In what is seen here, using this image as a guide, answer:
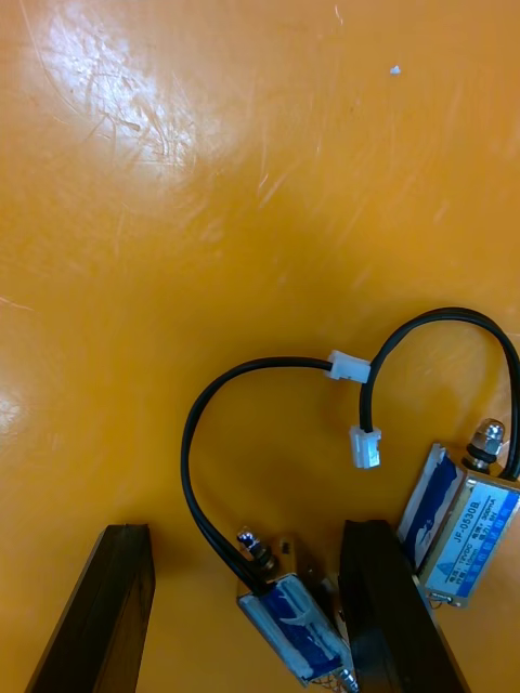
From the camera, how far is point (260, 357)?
3.57 inches

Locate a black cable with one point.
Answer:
(187, 433)

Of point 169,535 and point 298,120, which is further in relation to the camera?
point 169,535

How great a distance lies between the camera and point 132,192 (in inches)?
3.25

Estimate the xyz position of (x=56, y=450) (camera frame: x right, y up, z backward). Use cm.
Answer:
(-4.3, -2.6, -9.5)

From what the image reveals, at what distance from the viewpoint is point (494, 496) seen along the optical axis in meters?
0.083

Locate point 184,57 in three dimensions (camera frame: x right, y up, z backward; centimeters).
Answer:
(-1.2, 5.1, -7.7)

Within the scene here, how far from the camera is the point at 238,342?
90 millimetres

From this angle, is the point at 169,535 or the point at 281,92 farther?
the point at 169,535

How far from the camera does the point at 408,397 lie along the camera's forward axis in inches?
3.69

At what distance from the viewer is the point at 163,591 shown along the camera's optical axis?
0.104 meters

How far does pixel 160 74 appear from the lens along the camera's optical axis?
0.255ft

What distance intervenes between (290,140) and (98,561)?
92 millimetres

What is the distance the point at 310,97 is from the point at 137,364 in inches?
2.47

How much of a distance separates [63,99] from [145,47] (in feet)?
0.059

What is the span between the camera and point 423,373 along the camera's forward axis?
0.303 ft

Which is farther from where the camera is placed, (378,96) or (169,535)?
(169,535)

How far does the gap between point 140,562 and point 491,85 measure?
4.60 inches
